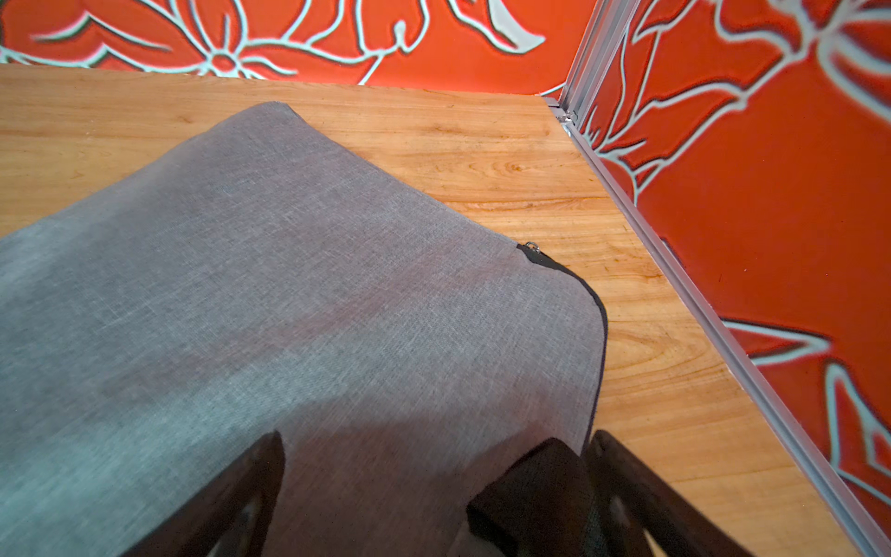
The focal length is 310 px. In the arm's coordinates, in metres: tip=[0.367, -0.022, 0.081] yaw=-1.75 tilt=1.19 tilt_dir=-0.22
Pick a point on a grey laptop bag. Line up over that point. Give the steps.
Grey laptop bag: at (258, 291)
Where the gripper would land: (426, 496)
Gap right in the image ≈ -0.084 m
Gap up in the image ≈ 0.064 m
Image right, in the arm's axes = (cos(yaw), sin(yaw)) = (cos(-1.75), sin(-1.75)) = (-0.178, -0.984)
Image up, in the arm's axes = (-sin(yaw), cos(yaw)) = (0.984, -0.178)
Move = gap right * image right + gap up * image up = -0.084 * (-0.178, -0.984) + 0.064 * (0.984, -0.178) = (0.078, 0.071) m
New position = tip + move = (0.367, -0.022) + (0.078, 0.071) = (0.445, 0.049) m
Distance to move = sqrt(0.078^2 + 0.071^2) = 0.105 m
Already lined up (within 0.02 m)? 0.105 >= 0.02, so no
